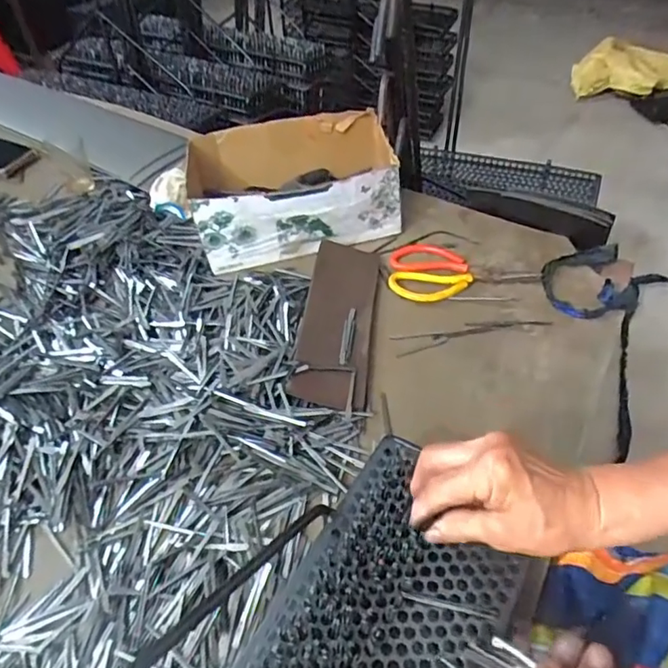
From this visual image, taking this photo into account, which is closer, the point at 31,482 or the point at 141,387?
the point at 31,482

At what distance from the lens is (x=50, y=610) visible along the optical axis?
458 mm

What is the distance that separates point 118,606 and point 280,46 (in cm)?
138.9

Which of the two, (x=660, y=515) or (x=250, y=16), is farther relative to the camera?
(x=250, y=16)

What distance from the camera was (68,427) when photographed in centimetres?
57.9

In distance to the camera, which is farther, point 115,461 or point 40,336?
point 40,336

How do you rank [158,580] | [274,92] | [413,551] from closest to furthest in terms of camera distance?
[413,551] → [158,580] → [274,92]

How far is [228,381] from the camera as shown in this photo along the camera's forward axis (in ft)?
1.951

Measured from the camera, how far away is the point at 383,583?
39.3 centimetres

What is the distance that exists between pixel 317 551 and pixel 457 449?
5.23 inches

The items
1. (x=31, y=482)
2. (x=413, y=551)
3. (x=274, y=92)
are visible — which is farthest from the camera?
(x=274, y=92)

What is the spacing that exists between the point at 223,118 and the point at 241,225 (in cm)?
61.7

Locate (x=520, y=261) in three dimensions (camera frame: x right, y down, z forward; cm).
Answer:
(24.5, -9.5, 71.7)

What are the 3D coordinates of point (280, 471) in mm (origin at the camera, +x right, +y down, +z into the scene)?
(-52, 133, 527)

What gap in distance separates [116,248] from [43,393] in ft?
0.853

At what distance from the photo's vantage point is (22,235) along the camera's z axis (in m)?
0.839

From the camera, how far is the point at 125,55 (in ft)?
4.516

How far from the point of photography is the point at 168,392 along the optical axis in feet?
1.967

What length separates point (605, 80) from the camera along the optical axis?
1.917 metres

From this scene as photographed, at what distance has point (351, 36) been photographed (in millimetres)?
2135

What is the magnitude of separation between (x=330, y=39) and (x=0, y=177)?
160.6 cm

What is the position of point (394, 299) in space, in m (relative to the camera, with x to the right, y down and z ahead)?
(0.077, -0.044, 0.689)

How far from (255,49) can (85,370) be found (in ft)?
3.680
